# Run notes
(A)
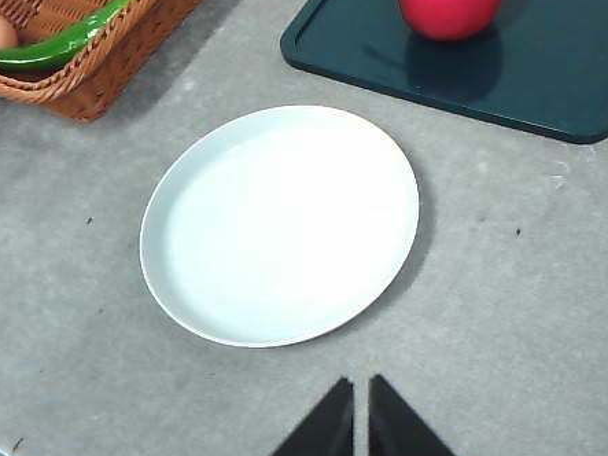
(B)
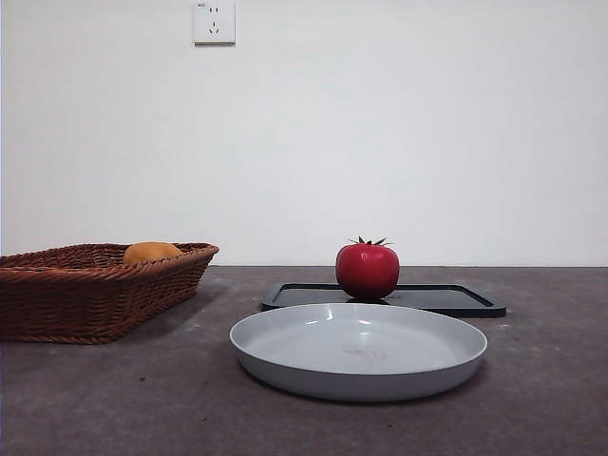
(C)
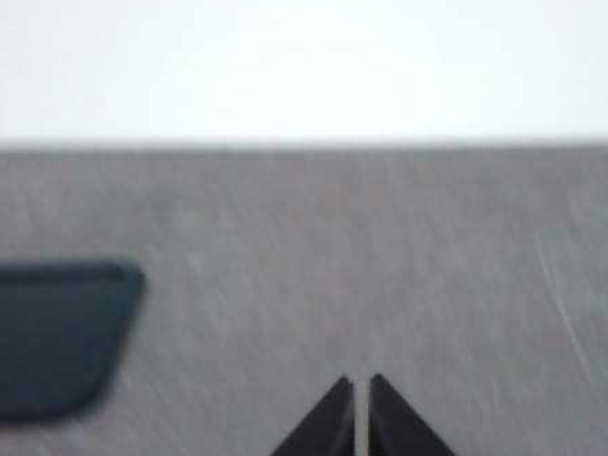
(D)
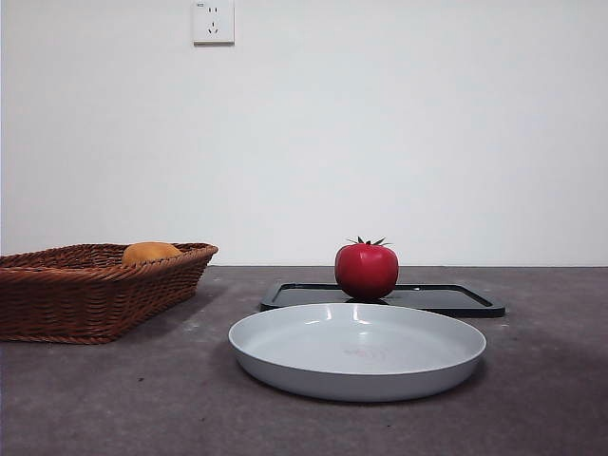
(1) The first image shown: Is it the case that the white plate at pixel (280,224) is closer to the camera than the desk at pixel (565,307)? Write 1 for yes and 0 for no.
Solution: 0
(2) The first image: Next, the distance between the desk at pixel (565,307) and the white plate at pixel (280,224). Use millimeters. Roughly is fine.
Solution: 188
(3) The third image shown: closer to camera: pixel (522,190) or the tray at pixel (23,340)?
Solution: tray at pixel (23,340)
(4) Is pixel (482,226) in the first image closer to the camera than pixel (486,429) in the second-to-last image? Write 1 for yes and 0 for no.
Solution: 0
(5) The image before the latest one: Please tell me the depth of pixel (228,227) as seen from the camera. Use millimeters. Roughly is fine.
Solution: 550
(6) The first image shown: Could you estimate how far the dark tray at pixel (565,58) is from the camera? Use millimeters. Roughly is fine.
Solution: 437
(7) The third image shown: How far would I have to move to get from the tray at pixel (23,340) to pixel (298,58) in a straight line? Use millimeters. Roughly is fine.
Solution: 431
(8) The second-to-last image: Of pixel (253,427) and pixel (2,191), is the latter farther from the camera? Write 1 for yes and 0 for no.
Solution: 1
